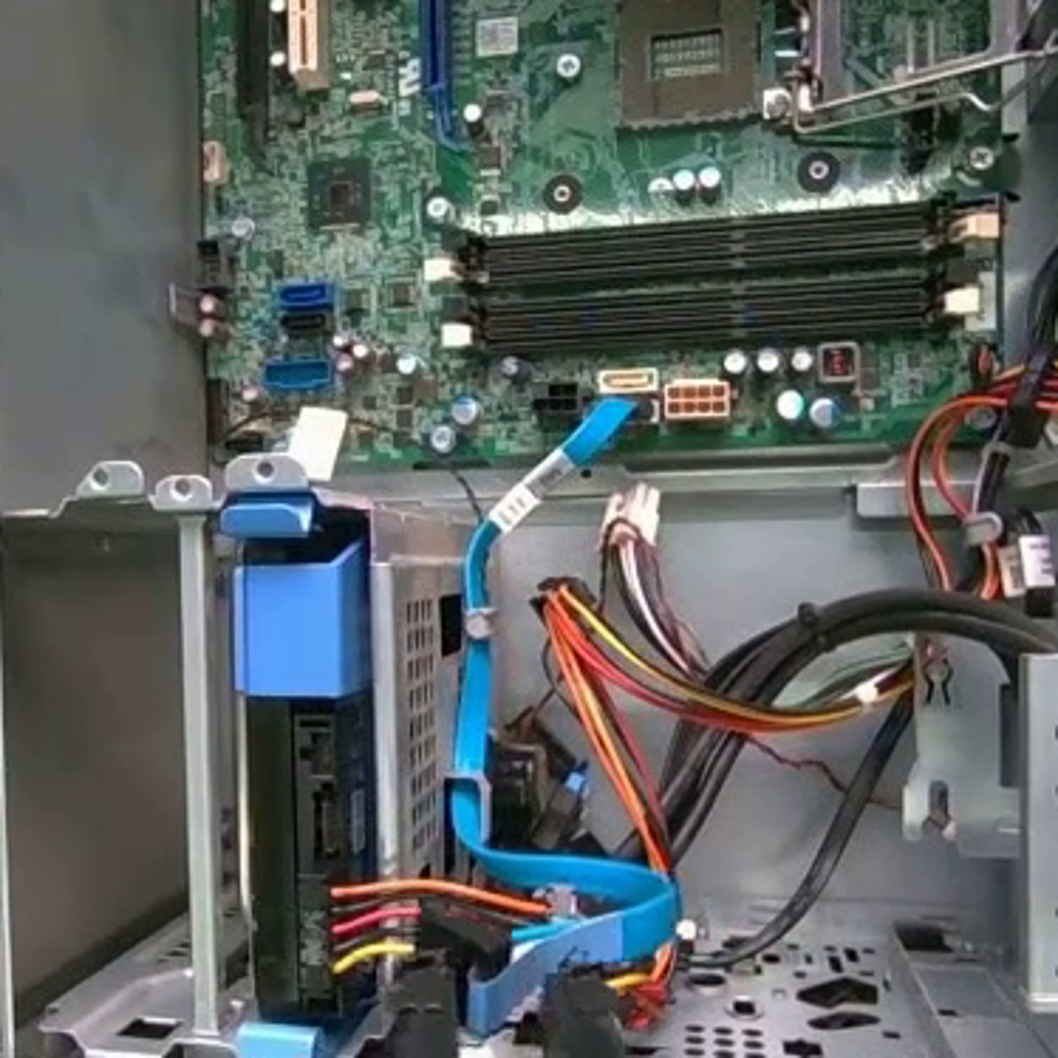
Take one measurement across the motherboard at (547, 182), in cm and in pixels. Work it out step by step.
Physical size ~ 24.7 cm
Opposite edges: (205, 182), (1002, 182)
Size in pixels = 1002 - 205 = 797 px
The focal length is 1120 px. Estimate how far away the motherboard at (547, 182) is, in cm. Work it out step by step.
Depth = focal length * physical size / size in pixels = 1120 * 24.7 / 797 = 34.7 cm
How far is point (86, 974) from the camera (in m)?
0.30
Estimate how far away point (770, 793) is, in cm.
35.1
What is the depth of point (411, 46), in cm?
36.0
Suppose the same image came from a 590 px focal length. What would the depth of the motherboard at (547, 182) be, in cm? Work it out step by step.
Depth = focal length * physical size / size in pixels = 590 * 24.7 / 797 = 18.3 cm
